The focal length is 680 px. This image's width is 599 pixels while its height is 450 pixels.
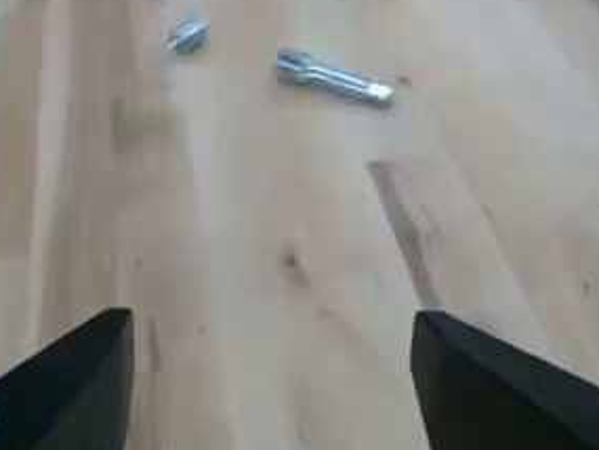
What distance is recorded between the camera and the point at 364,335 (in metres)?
0.30

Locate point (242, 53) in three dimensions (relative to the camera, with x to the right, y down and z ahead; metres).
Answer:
(-0.037, -0.108, 0.426)

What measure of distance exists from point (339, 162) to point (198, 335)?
12.2 centimetres

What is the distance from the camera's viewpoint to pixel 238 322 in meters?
0.30

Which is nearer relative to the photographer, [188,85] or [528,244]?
[528,244]

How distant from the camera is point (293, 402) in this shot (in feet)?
0.91

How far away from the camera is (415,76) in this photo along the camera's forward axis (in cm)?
40.5

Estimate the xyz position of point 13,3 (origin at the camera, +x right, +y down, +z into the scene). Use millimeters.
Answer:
(-212, -164, 477)

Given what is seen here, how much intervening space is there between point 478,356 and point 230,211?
0.26 m

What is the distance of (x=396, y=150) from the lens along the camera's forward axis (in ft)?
1.20

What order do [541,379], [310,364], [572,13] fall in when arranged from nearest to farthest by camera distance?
[541,379] → [310,364] → [572,13]

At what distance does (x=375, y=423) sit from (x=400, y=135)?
0.16 meters

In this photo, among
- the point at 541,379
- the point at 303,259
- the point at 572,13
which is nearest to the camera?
the point at 541,379

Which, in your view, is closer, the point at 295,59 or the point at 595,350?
the point at 595,350

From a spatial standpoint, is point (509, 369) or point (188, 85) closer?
point (509, 369)

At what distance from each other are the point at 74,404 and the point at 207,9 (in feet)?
1.39

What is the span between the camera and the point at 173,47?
1.409 ft

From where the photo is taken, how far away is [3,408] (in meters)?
0.07

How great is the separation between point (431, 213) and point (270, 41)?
0.17 meters

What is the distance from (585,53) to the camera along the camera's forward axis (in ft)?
1.35

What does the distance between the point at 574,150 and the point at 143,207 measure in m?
0.22

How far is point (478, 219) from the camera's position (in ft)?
1.10

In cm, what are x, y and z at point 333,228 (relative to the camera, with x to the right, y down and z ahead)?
(1.5, 0.1, 33.4)
